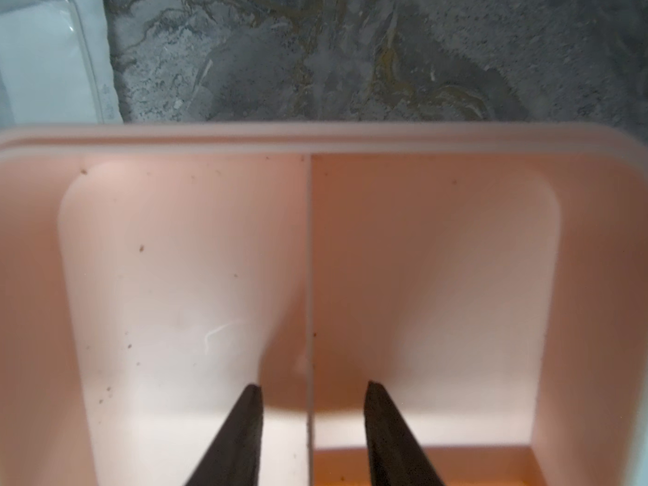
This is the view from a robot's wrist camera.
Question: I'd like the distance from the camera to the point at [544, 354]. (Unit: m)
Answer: 0.119 m

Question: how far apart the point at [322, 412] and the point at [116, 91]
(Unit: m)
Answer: 0.194 m

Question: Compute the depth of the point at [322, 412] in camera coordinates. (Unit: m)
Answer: 0.119 m

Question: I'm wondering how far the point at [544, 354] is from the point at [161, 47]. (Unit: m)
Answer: 0.232 m

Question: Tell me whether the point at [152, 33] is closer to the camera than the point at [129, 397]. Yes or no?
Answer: No

